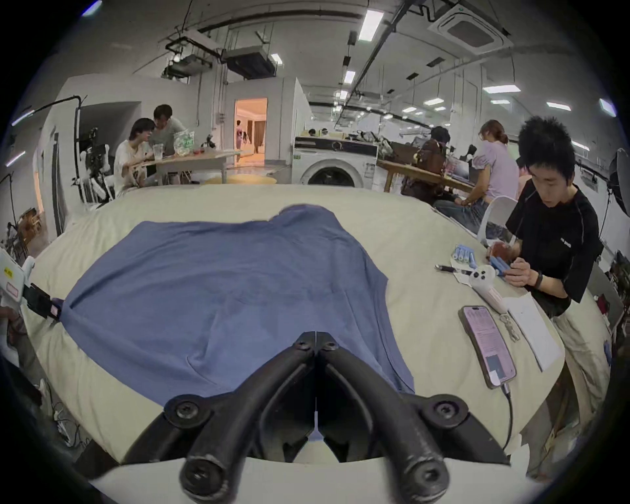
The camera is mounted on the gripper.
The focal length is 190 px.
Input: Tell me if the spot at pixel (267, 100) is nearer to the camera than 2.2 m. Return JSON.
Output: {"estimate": false}
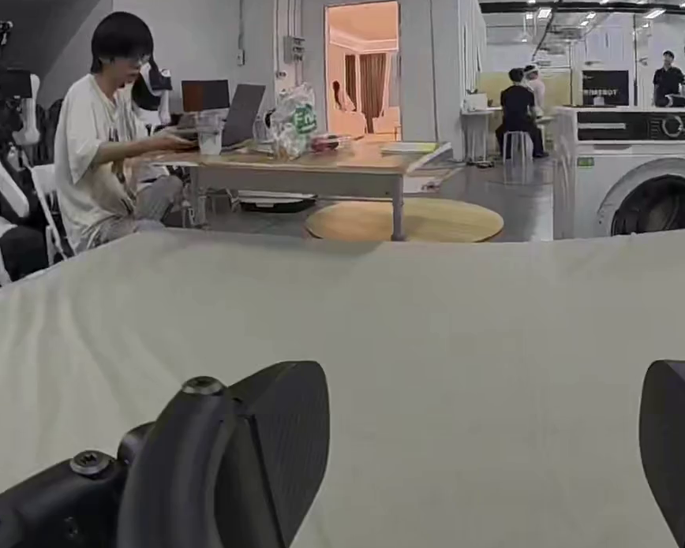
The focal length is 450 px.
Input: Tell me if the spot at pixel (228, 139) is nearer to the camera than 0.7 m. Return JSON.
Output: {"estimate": false}
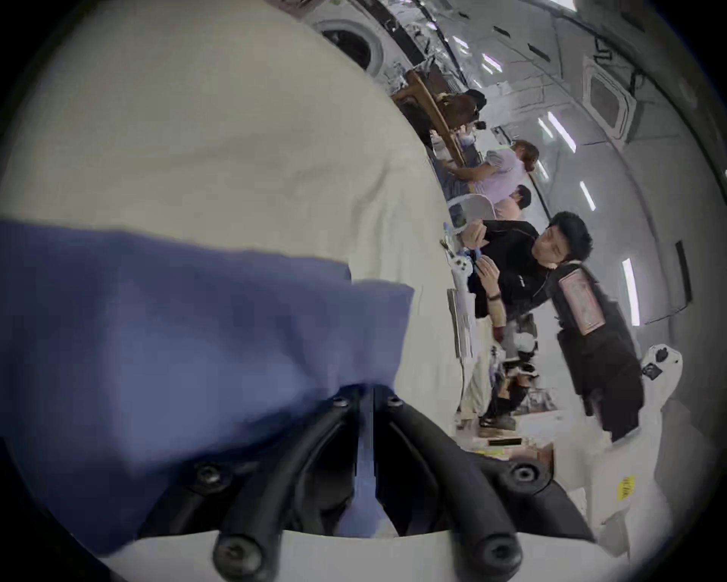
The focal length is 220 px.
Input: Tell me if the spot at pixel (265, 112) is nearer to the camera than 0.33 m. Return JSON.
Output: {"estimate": true}
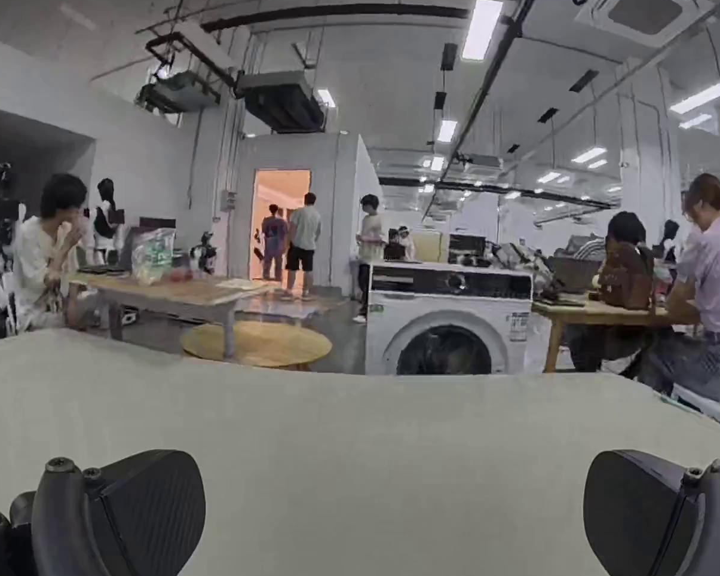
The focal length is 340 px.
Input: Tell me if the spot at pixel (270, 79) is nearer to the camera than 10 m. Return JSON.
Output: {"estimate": true}
